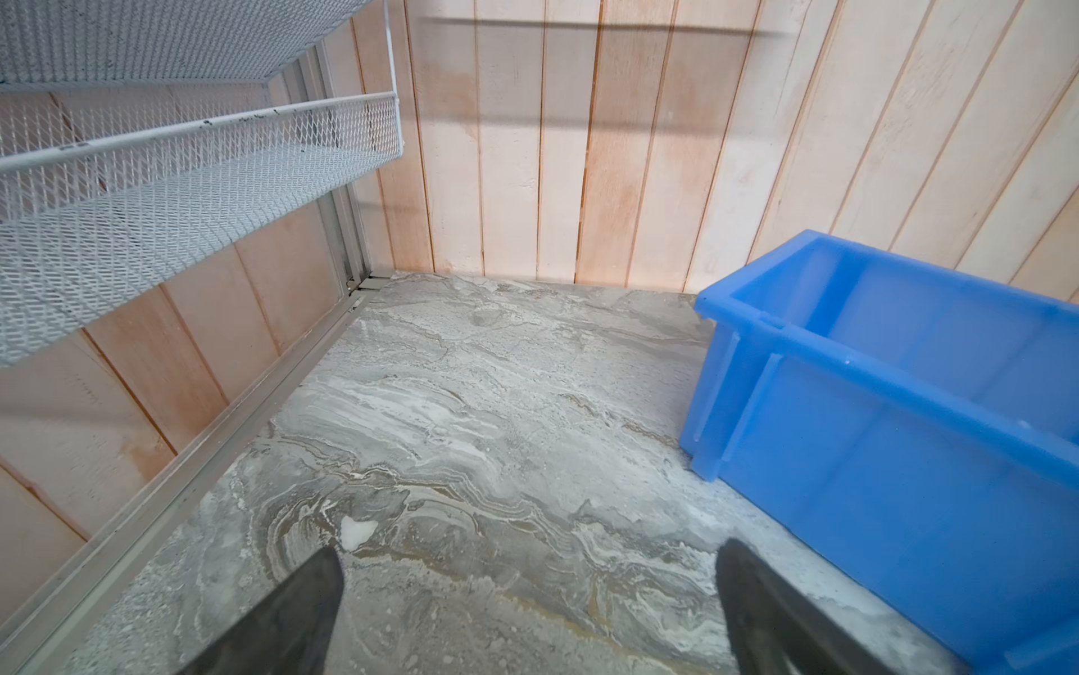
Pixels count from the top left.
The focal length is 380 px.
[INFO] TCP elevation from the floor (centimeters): 11.1
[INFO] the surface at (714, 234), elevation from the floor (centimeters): 5.1
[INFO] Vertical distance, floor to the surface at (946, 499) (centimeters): 7.4
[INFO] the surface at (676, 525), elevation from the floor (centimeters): 0.0
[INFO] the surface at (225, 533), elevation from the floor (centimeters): 0.0
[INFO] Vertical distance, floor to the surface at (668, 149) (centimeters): 13.3
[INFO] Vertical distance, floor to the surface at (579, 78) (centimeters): 19.0
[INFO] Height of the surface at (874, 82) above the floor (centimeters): 19.3
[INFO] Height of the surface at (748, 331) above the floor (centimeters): 10.5
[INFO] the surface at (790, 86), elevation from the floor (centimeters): 18.8
